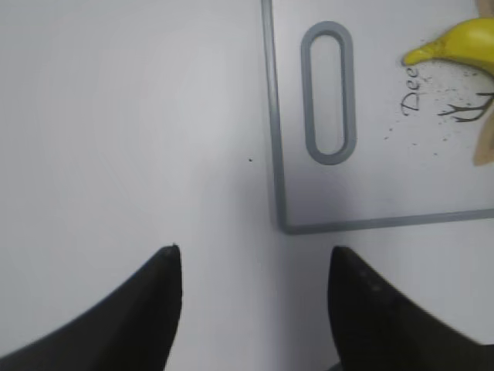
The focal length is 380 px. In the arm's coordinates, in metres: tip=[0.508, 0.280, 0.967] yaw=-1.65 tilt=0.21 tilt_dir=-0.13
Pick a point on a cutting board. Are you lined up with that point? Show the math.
Cutting board: pixel (409, 173)
Going straight down, the gripper lands at: (250, 177)
Offset right in the picture ≈ 0.130 m
Offset up in the picture ≈ 0.005 m
Picture right, in the arm's axes = (cos(yaw), sin(yaw)) = (cos(-1.65), sin(-1.65)) = (-0.079, -0.997)
Picture up, in the arm's axes = (-sin(yaw), cos(yaw)) = (0.997, -0.079)
Move = offset right · picture right + offset up · picture up = 0.130 · (-0.079, -0.997) + 0.005 · (0.997, -0.079) = (-0.005, -0.130) m
Goal = tip + move = (0.508, 0.280) + (-0.005, -0.130) = (0.503, 0.150) m
Distance to move = √((-0.005)² + (-0.130)²) = 0.130 m
Lined up (within 0.02 m)? 0.130 ≥ 0.02, so no
